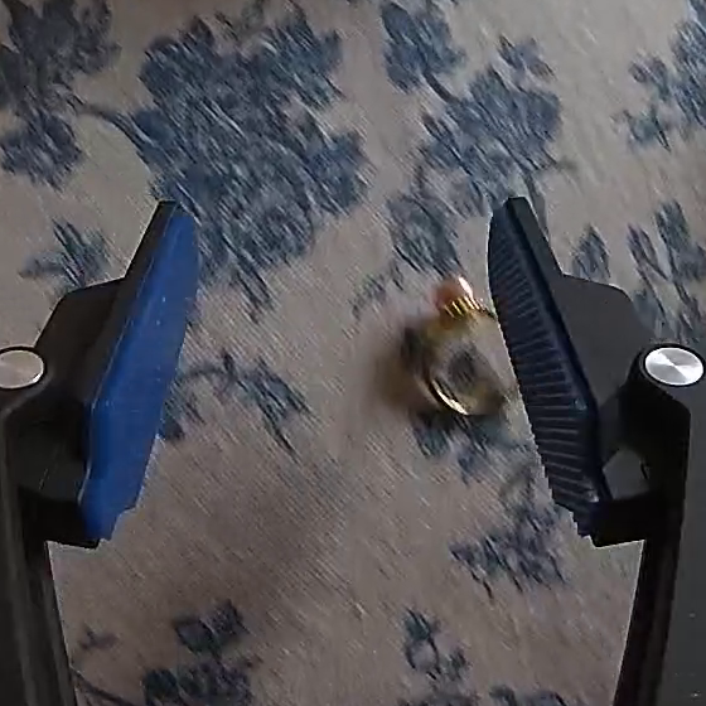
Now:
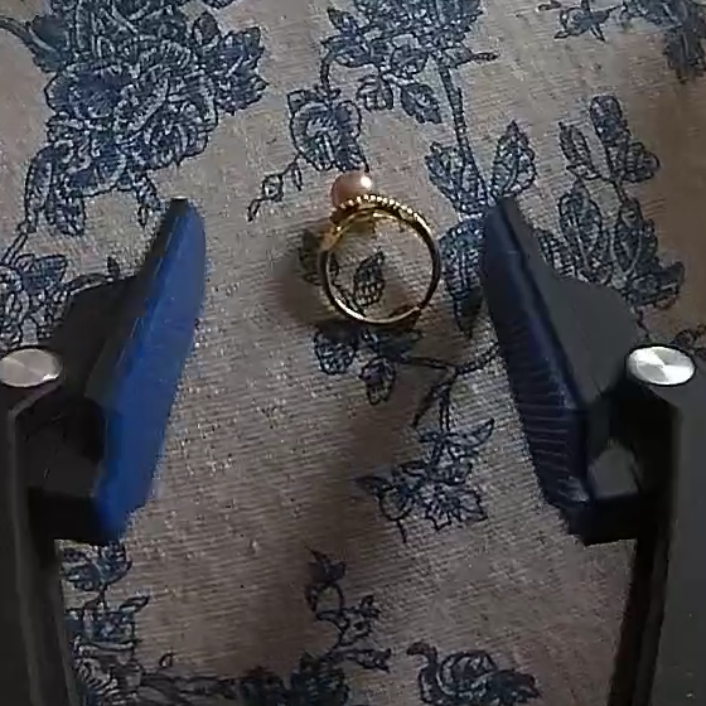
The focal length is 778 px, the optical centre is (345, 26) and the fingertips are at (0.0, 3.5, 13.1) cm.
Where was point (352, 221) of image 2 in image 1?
[450, 320]
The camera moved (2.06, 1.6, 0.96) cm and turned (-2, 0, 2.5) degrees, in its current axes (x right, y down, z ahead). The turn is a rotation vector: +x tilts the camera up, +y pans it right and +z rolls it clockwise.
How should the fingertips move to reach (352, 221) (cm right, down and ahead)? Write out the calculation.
Match in image 1: (450, 320)
Lens distortion: large, but it has little effect on this depth
With the camera's turn undone = (450, 320) rotated by (2, 0, -2.5) degrees = (461, 285)
Shift in x = 461 - 352 = 109 px
Pixels from centre = 461 - 345 = 116 px
Depth = (focal length * move right - pixels from centre * move ahead) / shift = (778 * 2.06 - 116 * 0.96) / 109 = (1602.68 - 111.36) / 109 = 1491.32 / 109 = 13.7 cm
Right of the camera = (x - centre x) * depth / focal length = (352 - 345) * 13.7 / 778 = 0.1 cm
Down from the camera = (y - centre y) * depth / focal length = (221 - 26) * 13.7 / 778 = 3.4 cm
From the fingertips = (right, down, depth) - fingertips = (0.1, 3.4, 13.7) - (0.0, 3.5, 13.1) = (0.1, -0.1, 0.6) cm
Would the fingertips close on that exact spot? maybe
